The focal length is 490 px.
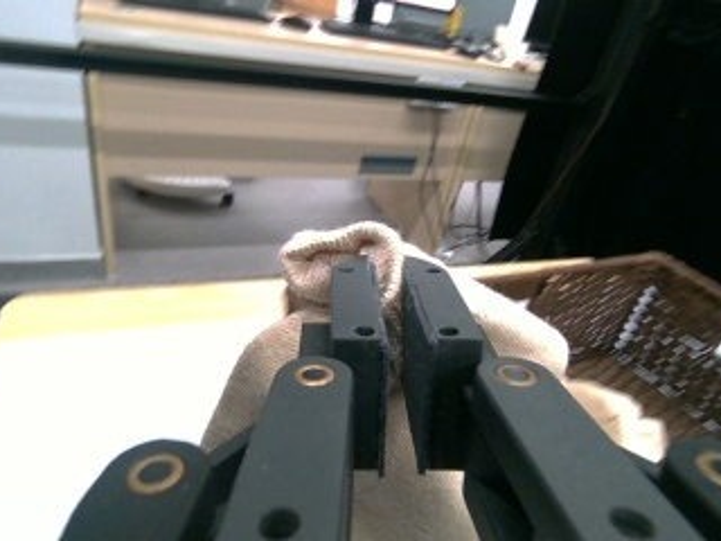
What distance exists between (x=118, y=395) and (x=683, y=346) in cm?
49.2

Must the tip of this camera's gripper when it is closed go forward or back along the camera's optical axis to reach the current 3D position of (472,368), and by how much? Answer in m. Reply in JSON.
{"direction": "back", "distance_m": 0.035}

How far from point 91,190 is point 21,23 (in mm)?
426

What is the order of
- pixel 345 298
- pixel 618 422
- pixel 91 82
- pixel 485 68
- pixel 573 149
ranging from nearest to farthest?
pixel 345 298 → pixel 618 422 → pixel 91 82 → pixel 573 149 → pixel 485 68

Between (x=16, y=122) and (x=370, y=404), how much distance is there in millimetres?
1429

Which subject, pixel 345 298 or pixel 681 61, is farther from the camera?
pixel 681 61

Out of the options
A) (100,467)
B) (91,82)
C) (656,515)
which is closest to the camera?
(656,515)

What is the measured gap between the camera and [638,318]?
0.50 meters

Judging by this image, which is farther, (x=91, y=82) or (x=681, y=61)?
(x=681, y=61)

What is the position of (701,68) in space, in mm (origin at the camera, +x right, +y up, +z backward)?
(931, 552, -1380)

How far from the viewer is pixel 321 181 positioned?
241.4cm

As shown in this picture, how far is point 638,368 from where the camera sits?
50.3 cm

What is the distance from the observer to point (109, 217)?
4.545 feet

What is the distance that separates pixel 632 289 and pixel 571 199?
3.870 ft

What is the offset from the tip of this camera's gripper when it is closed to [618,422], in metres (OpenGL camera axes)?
(0.192, -0.108, -0.267)

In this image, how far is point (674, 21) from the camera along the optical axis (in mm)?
1363

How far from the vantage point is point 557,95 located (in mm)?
1486

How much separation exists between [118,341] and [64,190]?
110.1 cm

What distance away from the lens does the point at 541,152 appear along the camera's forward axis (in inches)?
63.65

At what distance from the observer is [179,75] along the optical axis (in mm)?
1034

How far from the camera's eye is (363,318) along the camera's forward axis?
0.274ft

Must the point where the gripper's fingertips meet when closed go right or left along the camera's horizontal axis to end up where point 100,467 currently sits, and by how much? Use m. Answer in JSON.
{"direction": "left", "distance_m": 0.175}

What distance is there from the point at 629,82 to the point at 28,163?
1643 mm

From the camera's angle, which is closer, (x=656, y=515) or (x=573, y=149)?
(x=656, y=515)

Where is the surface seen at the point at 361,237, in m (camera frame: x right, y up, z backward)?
(0.000, 0.007, -0.113)

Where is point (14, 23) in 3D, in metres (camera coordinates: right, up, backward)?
(-0.777, 0.555, -1.049)

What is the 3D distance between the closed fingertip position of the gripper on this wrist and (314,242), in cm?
2.1
